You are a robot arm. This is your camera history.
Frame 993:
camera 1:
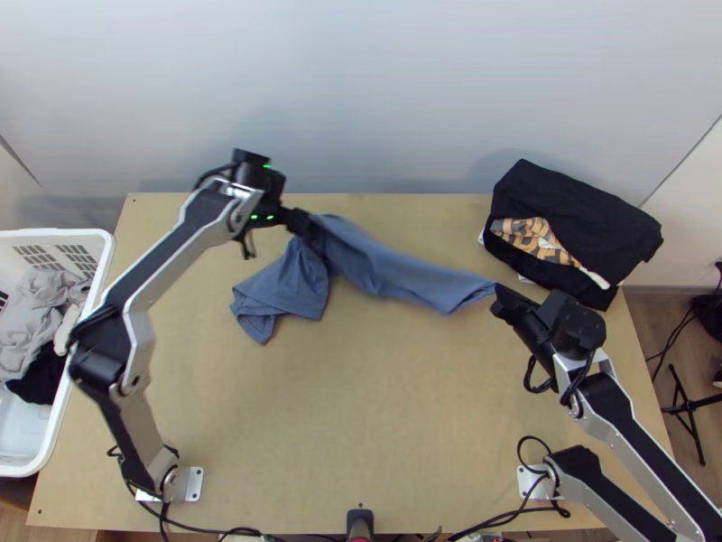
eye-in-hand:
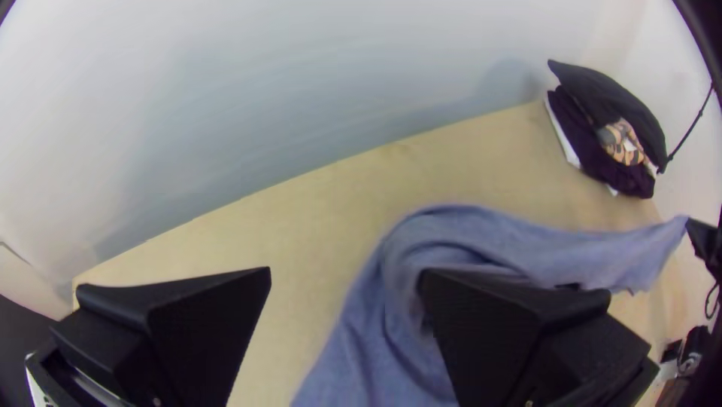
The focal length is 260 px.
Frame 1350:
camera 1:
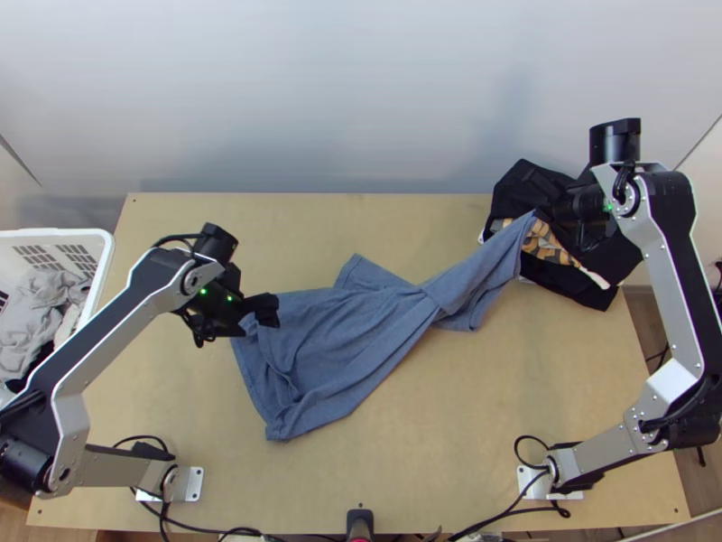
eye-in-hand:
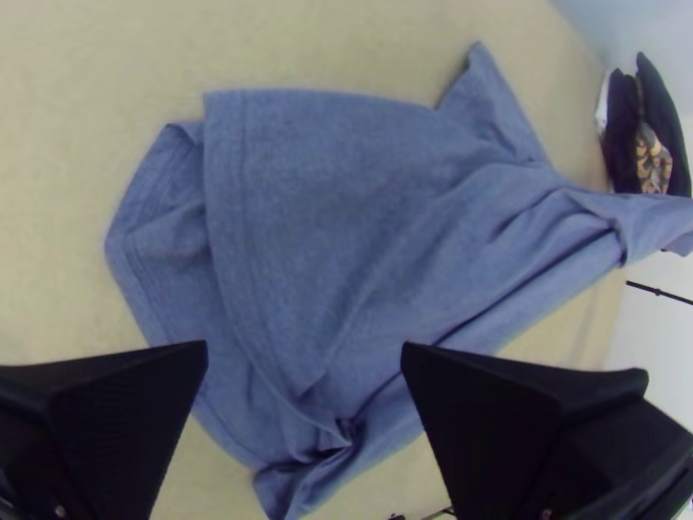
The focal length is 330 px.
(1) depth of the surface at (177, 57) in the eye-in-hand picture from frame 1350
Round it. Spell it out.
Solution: fifteen centimetres
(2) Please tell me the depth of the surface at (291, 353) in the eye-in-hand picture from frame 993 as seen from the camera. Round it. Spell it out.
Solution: twenty-three centimetres
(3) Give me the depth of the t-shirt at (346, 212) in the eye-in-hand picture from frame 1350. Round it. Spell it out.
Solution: twenty-two centimetres
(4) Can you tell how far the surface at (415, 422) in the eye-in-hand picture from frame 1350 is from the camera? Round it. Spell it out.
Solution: twenty-eight centimetres
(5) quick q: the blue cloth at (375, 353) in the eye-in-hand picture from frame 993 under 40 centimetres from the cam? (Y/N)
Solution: Y
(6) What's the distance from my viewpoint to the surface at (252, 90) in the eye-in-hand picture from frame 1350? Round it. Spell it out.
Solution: seventeen centimetres
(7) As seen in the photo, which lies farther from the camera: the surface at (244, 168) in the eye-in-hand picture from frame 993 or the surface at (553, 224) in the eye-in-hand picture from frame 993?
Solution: the surface at (244, 168) in the eye-in-hand picture from frame 993
